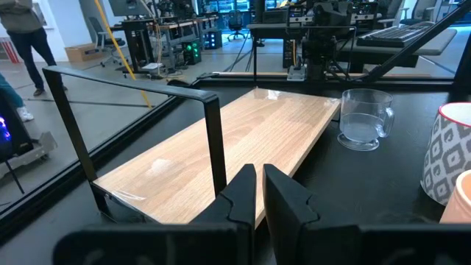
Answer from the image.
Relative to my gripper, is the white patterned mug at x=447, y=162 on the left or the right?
right
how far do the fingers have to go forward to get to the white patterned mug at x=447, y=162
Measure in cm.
around 13.2 cm
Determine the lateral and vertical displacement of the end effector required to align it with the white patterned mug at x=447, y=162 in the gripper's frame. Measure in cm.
right by 21.5 cm, down by 5.9 cm
